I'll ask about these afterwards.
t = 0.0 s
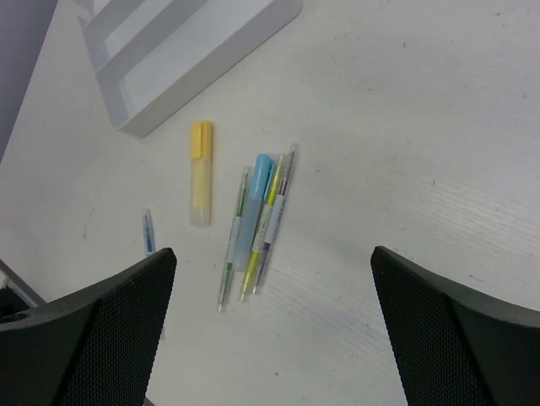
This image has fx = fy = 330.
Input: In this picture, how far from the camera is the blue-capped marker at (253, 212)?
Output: 330 millimetres.
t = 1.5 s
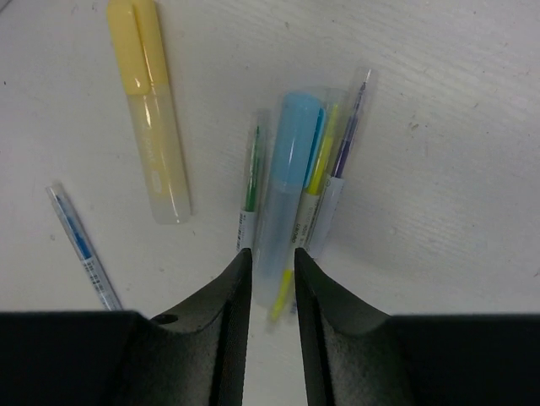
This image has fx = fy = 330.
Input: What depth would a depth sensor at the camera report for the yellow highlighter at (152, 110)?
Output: 172 millimetres.
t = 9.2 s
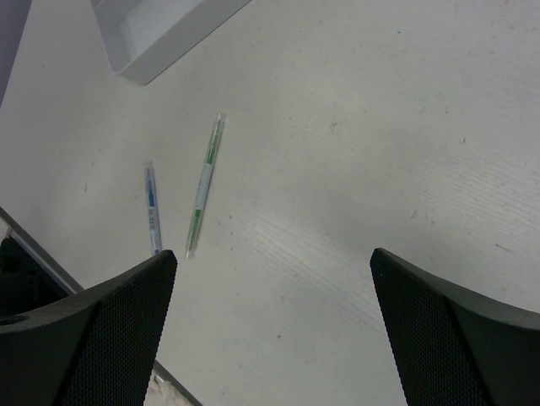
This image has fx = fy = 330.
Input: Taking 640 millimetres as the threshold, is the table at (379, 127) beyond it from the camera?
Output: No.
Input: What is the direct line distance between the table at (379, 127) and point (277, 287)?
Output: 167 millimetres.
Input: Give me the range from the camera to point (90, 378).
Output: 81 millimetres.
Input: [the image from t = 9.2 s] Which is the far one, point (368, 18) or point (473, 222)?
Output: Point (368, 18).
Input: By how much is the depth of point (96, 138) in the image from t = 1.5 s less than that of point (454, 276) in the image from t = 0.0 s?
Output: 64 millimetres.
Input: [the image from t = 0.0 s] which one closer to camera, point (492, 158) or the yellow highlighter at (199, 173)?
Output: Point (492, 158).
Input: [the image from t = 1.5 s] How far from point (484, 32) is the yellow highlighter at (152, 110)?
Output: 158 millimetres.
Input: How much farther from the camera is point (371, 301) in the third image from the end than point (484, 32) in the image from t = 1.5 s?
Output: 147 millimetres.
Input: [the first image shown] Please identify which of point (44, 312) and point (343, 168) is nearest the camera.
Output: Point (44, 312).
